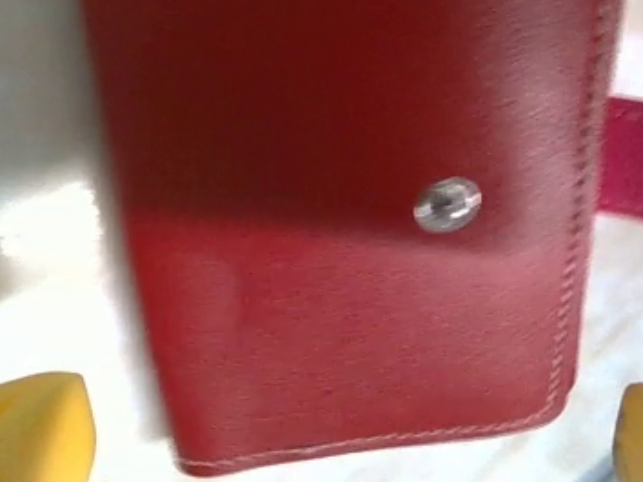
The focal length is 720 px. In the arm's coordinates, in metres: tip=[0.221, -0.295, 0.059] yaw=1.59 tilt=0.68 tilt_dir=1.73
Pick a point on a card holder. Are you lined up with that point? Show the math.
Card holder: at (344, 148)
Going straight down, the gripper lands at: (246, 319)
Gap right in the image ≈ 0.012 m
Gap up in the image ≈ 0.030 m
Image right, in the arm's axes = (cos(yaw), sin(yaw)) = (cos(1.59), sin(1.59)) = (-0.019, 1.000)
Image up, in the arm's axes = (-sin(yaw), cos(yaw)) = (-1.000, -0.019)
Move = gap right × image right + gap up × image up = 0.012 × (-0.019, 1.000) + 0.030 × (-1.000, -0.019) = (-0.030, 0.011) m
Target = tip + move = (0.221, -0.295) + (-0.030, 0.011) = (0.191, -0.284) m
Distance to move = √((-0.030)² + 0.011²) = 0.032 m
Lined up (within 0.02 m)? 0.032 ≥ 0.02, so no
